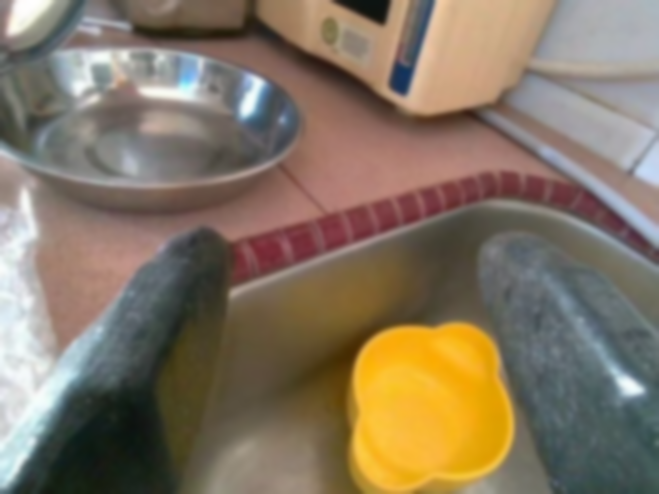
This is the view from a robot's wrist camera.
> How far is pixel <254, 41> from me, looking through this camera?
42.7 cm
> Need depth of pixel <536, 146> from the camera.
35.4 cm
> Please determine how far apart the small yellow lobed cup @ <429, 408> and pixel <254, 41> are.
35.2 cm
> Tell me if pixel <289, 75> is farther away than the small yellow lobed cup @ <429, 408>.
yes
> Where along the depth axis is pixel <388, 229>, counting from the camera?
26.9 cm
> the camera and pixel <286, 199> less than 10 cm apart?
no
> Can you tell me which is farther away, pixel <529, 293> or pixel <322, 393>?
pixel <322, 393>
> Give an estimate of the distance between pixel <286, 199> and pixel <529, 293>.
19.2 cm
